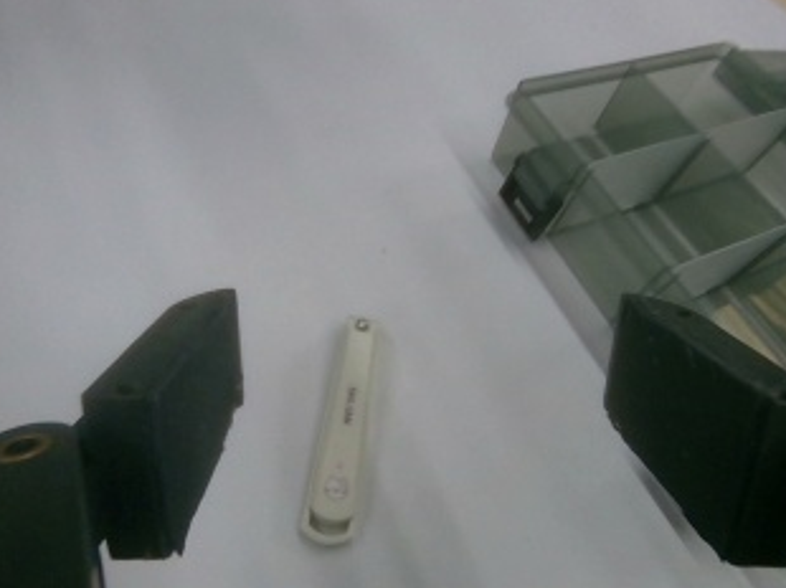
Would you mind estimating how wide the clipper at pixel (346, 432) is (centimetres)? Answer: about 1.6 centimetres
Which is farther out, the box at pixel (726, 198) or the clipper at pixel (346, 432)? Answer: the box
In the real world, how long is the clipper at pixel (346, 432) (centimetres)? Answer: about 7.0 centimetres
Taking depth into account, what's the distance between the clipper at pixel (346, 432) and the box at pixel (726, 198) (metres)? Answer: about 0.178 metres
